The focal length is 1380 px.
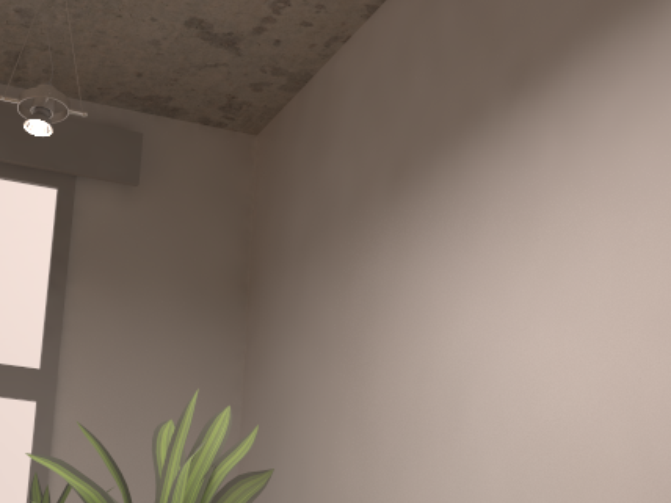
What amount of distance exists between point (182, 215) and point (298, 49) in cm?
74

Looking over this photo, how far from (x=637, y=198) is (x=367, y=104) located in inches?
55.2

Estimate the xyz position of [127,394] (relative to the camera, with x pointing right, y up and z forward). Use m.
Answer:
(-0.64, -0.44, 4.26)

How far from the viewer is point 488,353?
294 cm

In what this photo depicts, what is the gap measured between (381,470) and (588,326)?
91 cm

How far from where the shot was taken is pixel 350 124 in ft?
12.8

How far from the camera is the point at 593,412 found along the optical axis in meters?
2.54

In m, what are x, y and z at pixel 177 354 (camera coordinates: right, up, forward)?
(-0.50, -0.33, 4.36)

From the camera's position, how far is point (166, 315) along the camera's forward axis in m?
4.38

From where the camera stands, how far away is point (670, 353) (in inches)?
92.6

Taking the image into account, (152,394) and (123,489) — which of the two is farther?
(152,394)

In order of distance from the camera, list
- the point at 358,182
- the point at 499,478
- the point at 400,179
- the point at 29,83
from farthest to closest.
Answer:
the point at 29,83 → the point at 358,182 → the point at 400,179 → the point at 499,478

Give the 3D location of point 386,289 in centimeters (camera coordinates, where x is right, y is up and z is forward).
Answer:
(13, -10, 349)

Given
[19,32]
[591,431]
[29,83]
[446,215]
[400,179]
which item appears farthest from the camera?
[29,83]

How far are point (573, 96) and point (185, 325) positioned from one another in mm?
1942

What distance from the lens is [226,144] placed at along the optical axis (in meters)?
4.65

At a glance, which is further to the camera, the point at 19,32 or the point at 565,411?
the point at 19,32

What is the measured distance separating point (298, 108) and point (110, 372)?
1.01 metres

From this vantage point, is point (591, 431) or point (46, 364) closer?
point (591, 431)

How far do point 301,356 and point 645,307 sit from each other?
1668 mm

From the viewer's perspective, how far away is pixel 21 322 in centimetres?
418

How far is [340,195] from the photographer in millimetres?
3892

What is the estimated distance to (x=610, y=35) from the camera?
2.71 metres
